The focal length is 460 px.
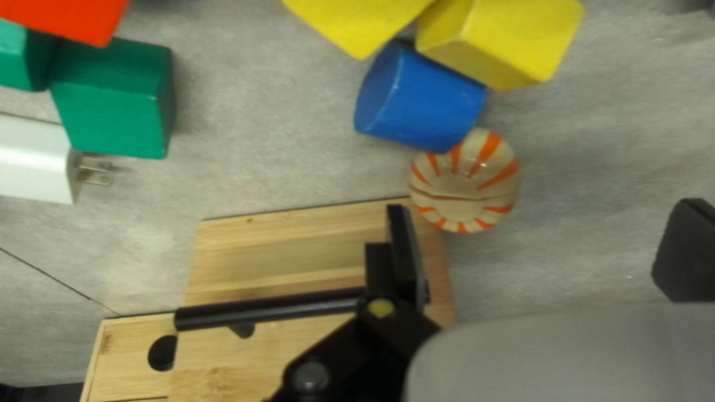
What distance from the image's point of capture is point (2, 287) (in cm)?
40.0

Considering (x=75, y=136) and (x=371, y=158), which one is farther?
(x=371, y=158)

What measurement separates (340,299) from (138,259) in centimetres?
21.2

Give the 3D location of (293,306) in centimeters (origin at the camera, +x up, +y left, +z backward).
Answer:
(-5.1, 3.1, -22.1)

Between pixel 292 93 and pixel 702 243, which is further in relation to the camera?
pixel 292 93

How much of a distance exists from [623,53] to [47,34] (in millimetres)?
221

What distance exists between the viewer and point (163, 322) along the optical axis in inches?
17.23

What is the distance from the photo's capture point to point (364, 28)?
5.65 inches

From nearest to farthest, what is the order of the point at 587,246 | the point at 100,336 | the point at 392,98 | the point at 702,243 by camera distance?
the point at 702,243, the point at 392,98, the point at 587,246, the point at 100,336

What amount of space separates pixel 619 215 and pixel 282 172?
0.240m

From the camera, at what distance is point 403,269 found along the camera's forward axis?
0.113m

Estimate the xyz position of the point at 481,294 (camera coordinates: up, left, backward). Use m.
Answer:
(-0.095, -0.126, -0.454)

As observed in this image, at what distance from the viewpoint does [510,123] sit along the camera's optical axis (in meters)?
0.233

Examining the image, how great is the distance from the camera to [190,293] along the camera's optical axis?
0.893 feet

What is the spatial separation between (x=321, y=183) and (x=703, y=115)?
207mm

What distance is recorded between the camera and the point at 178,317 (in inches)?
8.95

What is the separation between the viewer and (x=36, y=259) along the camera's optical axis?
0.356 meters

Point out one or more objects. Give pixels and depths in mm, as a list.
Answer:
- blue cylindrical block (421,98): 177 mm
